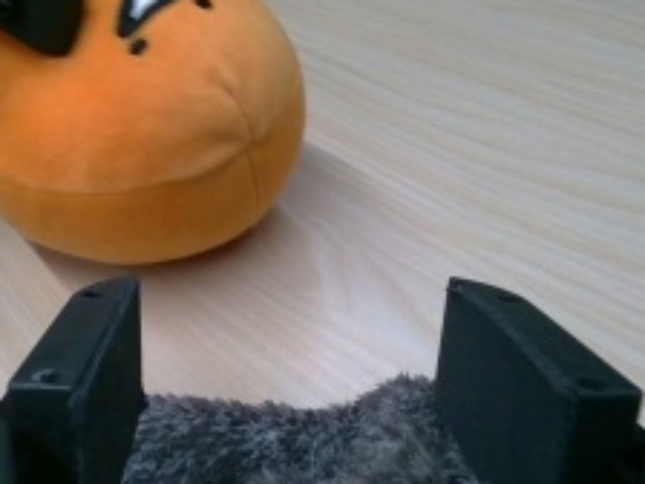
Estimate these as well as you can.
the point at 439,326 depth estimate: 22.2 cm
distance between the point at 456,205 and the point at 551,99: 10.4 cm
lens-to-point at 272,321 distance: 22.5 cm
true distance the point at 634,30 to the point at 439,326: 26.6 cm
